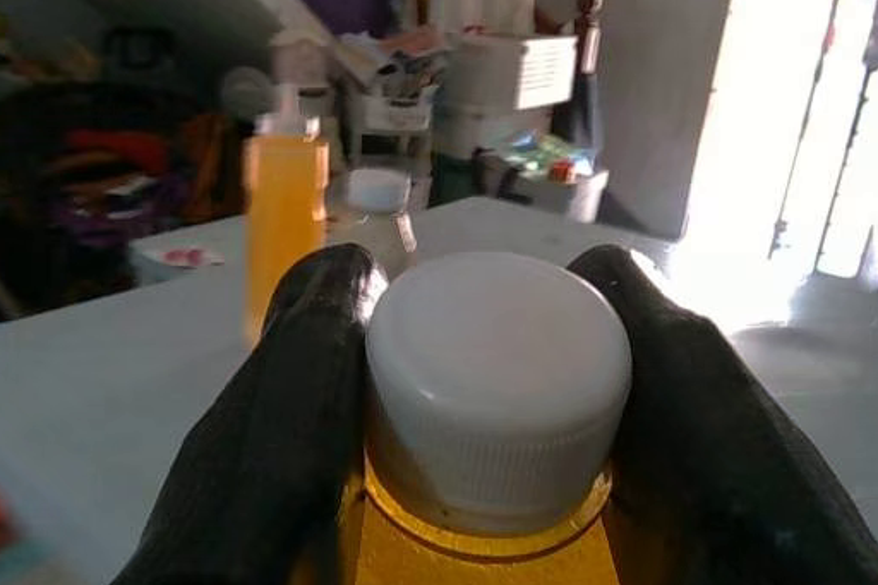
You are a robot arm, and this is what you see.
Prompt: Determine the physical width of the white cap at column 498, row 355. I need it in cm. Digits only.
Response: 2.5

